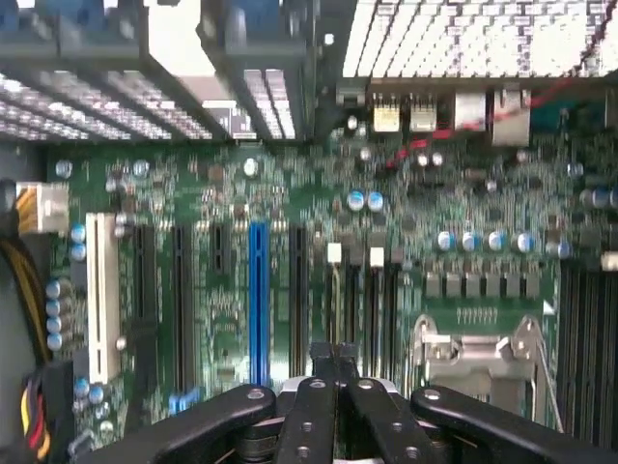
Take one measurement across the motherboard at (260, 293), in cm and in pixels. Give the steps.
Actual size ≈ 27.3 cm
Opposite edges: (48, 301), (556, 283)
Size in pixels = √((556 − 48)² + (301 − 283)²) = 508 px
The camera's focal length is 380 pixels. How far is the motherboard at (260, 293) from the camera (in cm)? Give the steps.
Distance from the camera = focal length × actual size ÷ size in pixels = 380 × 27.3 ÷ 508 = 20.4 cm
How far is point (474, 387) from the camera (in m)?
0.202
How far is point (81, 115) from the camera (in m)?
0.150
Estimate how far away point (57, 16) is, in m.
0.089
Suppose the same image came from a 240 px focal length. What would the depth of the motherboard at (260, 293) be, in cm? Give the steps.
Distance from the camera = focal length × actual size ÷ size in pixels = 240 × 27.3 ÷ 508 = 12.9 cm
